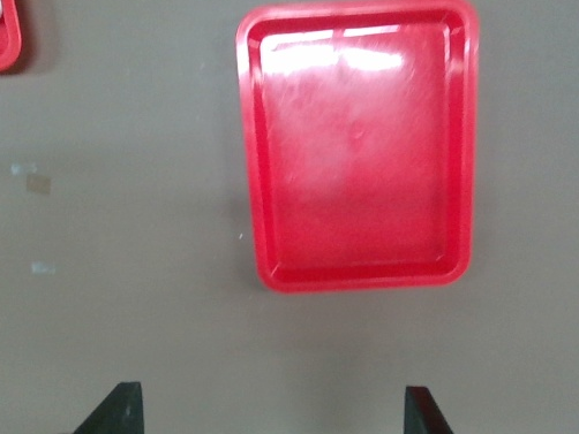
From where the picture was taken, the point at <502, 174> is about 54.1 centimetres away.
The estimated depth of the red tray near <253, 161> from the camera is 52.2 centimetres.
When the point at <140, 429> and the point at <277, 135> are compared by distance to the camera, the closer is the point at <140, 429>.
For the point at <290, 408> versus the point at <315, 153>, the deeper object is the point at <290, 408>.
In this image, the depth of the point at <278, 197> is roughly 56.0 centimetres.
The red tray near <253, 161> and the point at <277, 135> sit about 4.9 centimetres from each other.
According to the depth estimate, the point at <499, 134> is 53.0 centimetres from the camera.
